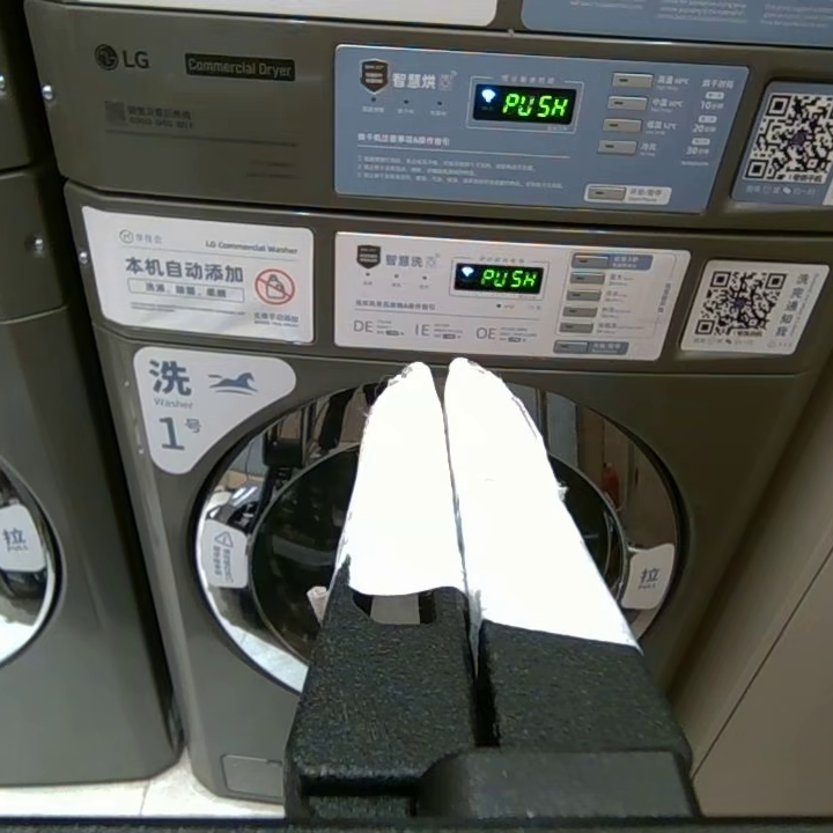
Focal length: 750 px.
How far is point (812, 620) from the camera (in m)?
0.840
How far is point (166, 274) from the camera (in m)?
0.618
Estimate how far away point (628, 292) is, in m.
0.608
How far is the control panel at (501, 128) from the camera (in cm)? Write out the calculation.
True span: about 27.6 cm
Opposite edges: (336, 119), (724, 141)
Span in pixels = sqrt((724 - 336)^2 + (141 - 119)^2) = 389 px
Distance = focal length * true span / span in pixels = 750 * 27.6 / 389 = 53.2 cm
